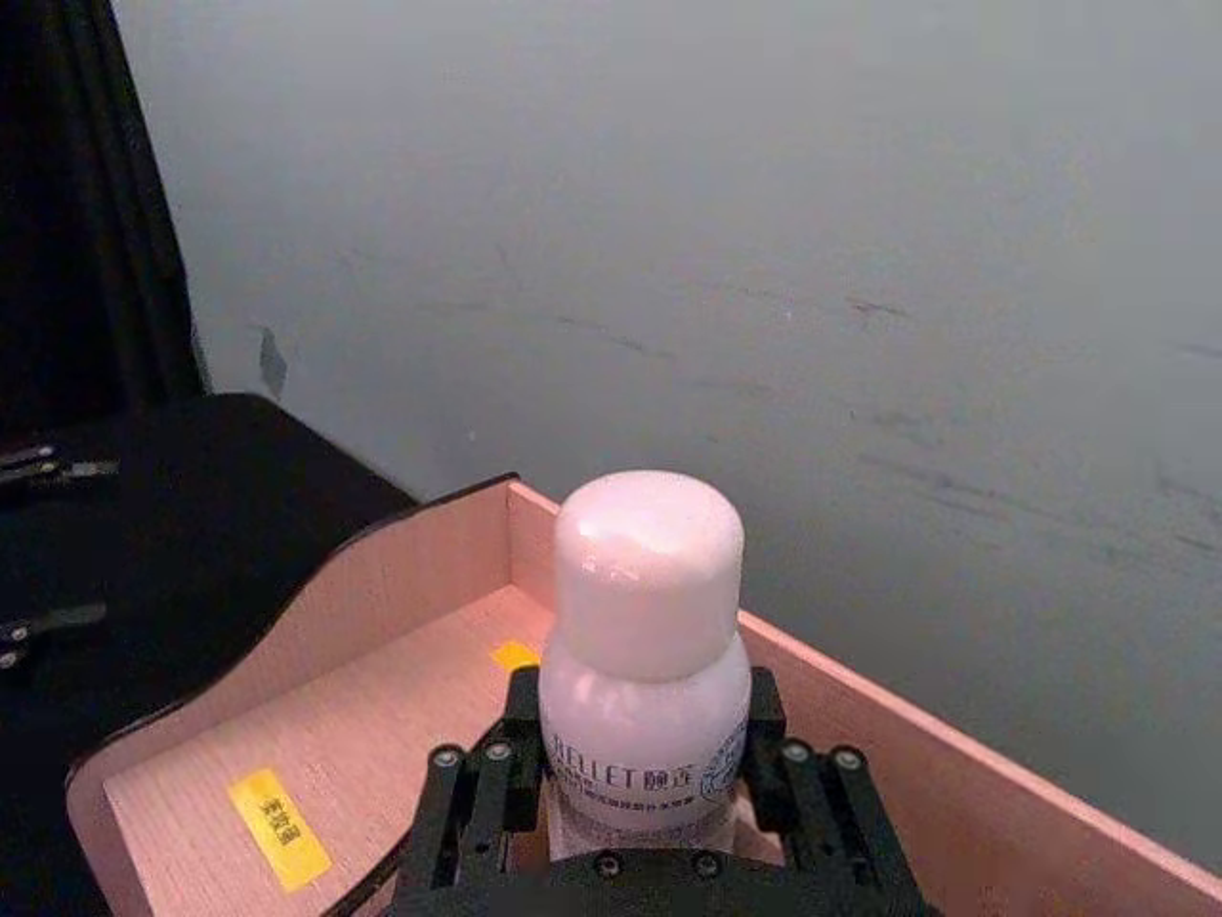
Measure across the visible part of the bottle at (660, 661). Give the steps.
True size ~ 3.8 cm
Edge pixels: (540, 667), (744, 658)
Size in the image = sqrt((744 - 540)**2 + (667 - 658)**2) = 204 px
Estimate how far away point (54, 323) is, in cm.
80.5
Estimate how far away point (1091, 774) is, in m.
0.278
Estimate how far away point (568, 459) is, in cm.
44.9
